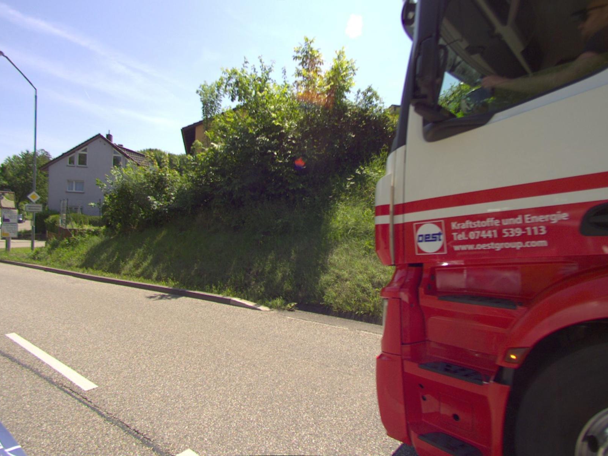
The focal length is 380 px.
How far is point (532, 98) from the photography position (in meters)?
1.86

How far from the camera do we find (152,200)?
1442 cm

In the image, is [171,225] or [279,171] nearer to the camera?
[279,171]

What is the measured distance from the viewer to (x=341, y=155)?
11467 millimetres

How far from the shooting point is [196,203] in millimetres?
13496

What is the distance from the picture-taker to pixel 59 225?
20.0m

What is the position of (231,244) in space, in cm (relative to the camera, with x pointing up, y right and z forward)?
(-44, -205, 1055)

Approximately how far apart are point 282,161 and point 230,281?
12.3 feet

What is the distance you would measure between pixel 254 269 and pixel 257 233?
125cm

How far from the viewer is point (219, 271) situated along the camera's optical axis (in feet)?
31.7

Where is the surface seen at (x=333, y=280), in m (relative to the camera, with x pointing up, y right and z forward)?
(-1.01, 0.59, 7.60)

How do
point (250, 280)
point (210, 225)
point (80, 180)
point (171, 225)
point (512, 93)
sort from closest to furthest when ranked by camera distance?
point (512, 93) → point (250, 280) → point (210, 225) → point (171, 225) → point (80, 180)

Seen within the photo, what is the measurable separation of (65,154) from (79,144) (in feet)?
5.89

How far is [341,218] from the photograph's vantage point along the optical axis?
30.1 ft

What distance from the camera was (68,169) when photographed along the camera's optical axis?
40156 millimetres

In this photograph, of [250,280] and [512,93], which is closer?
[512,93]

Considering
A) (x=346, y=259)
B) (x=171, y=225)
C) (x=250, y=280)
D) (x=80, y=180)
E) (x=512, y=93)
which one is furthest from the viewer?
(x=80, y=180)

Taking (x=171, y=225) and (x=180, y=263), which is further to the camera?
(x=171, y=225)

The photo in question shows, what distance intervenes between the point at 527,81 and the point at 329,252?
261 inches

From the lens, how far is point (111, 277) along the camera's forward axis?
33.8 ft

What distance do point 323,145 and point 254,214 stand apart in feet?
10.1

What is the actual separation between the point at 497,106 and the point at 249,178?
9735mm

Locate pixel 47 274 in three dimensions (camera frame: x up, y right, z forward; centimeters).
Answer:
(-147, -830, 1183)
